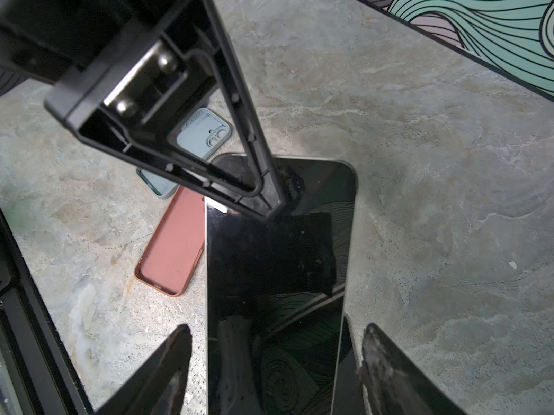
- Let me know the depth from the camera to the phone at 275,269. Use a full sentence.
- The picture puts the phone at 275,269 at a depth of 11.1 cm.
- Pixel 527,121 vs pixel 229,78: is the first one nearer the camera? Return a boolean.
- false
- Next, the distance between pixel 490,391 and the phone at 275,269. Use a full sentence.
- A straight line from pixel 490,391 to the phone at 275,269 would be 29.8 cm long.
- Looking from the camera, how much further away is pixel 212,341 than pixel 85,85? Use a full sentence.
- Subtracting the depth of pixel 85,85 from that of pixel 212,341 gives 4.7 cm.
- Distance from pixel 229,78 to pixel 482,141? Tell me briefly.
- distance from pixel 482,141 to pixel 229,78 is roughly 40.7 cm
